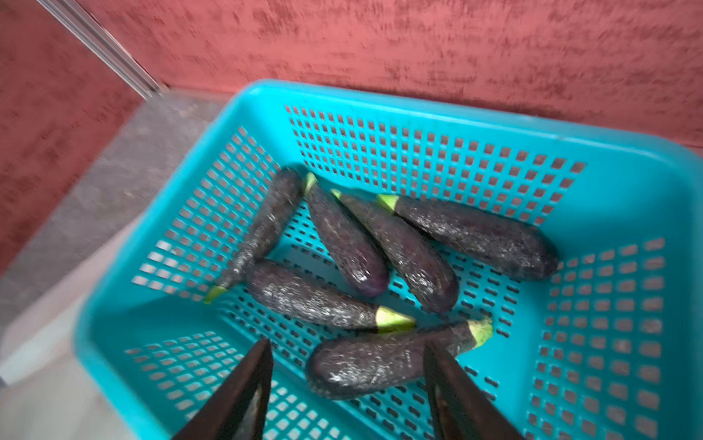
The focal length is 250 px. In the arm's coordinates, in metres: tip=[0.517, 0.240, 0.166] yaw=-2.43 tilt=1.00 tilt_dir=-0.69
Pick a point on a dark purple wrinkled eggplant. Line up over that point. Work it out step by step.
Dark purple wrinkled eggplant: pixel (499, 240)
Where the gripper would land: (384, 360)
Gap right in the image ≈ 0.096 m
Gap up in the image ≈ 0.077 m
Image right, in the arm's axes = (cos(yaw), sin(yaw)) = (cos(-2.43), sin(-2.43)) = (-0.757, -0.653)
Image up, in the arm's axes = (-sin(yaw), cos(yaw)) = (0.653, -0.757)
Move = gap right × image right + gap up × image up = 0.096 × (-0.757, -0.653) + 0.077 × (0.653, -0.757) = (-0.022, -0.121) m
Goal = tip + move = (0.517, 0.240) + (-0.022, -0.121) = (0.495, 0.119) m
Length of the move = √((-0.022)² + (-0.121)²) = 0.123 m
Already lined up (within 0.02 m)? 0.123 ≥ 0.02, so no
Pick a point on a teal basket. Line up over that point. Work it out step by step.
Teal basket: pixel (587, 367)
Where the gripper would land: (384, 360)
Gap right in the image ≈ 0.120 m
Gap up in the image ≈ -0.003 m
Image right, in the arm's axes = (cos(yaw), sin(yaw)) = (cos(-2.43), sin(-2.43)) = (-0.757, -0.653)
Image up, in the arm's axes = (-sin(yaw), cos(yaw)) = (0.653, -0.757)
Move = gap right × image right + gap up × image up = 0.120 × (-0.757, -0.653) + (-0.003) × (0.653, -0.757) = (-0.093, -0.076) m
Goal = tip + move = (0.517, 0.240) + (-0.093, -0.076) = (0.424, 0.164) m
Length of the move = √((-0.093)² + (-0.076)²) = 0.120 m
Already lined up (within 0.02 m)? 0.120 ≥ 0.02, so no
